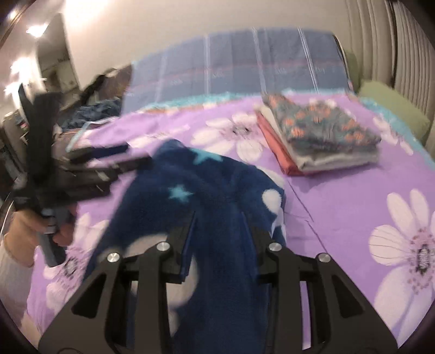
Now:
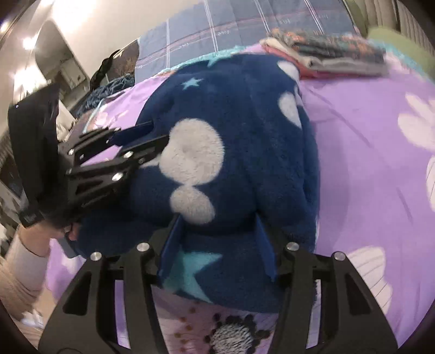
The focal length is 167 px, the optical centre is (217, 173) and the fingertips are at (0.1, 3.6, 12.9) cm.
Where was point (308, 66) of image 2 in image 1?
[300, 168]
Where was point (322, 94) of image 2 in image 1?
[305, 202]
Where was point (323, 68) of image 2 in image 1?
[314, 168]
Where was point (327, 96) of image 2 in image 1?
[310, 206]
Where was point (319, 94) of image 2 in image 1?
[303, 201]
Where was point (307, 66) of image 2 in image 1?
[299, 167]
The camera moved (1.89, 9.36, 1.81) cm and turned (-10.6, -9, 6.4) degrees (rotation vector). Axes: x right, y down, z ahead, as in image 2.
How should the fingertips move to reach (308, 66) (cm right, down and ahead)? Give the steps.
Match in image 1: (300, 168)
Lens distortion: too large to triangulate
Estimated depth ~ 18.3 cm
Right of the camera ~ 13.4 cm
Down from the camera ~ -15.8 cm
From the fingertips = (right, down, depth) - fingertips = (13.4, -15.8, 18.3) - (0.1, 3.6, 12.9) = (13.3, -19.4, 5.4) cm
If I closed now, would that point be between the fingertips? no
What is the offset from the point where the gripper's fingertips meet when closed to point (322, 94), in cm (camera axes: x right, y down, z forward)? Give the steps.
Match in image 1: (305, 202)
Lens distortion: too large to triangulate
Estimated depth ~ 17.4 cm
Right of the camera ~ 14.0 cm
Down from the camera ~ -10.6 cm
From the fingertips = (right, down, depth) - fingertips = (14.0, -10.6, 17.4) - (0.1, 3.6, 12.9) = (13.9, -14.2, 4.5) cm
If I closed now, would that point be between the fingertips? no
